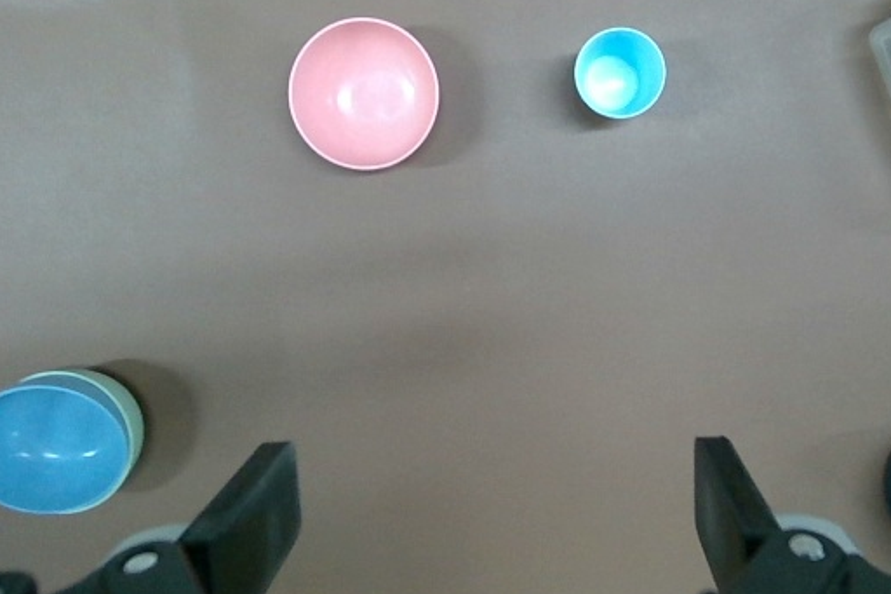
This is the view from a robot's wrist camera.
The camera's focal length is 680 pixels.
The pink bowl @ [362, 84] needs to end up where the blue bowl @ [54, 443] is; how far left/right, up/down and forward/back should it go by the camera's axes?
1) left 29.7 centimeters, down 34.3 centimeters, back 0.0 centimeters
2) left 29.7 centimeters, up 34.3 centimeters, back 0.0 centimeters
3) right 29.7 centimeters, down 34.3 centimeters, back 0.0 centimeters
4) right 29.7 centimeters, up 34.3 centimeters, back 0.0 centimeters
1
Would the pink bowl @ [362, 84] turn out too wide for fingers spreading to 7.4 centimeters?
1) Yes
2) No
1
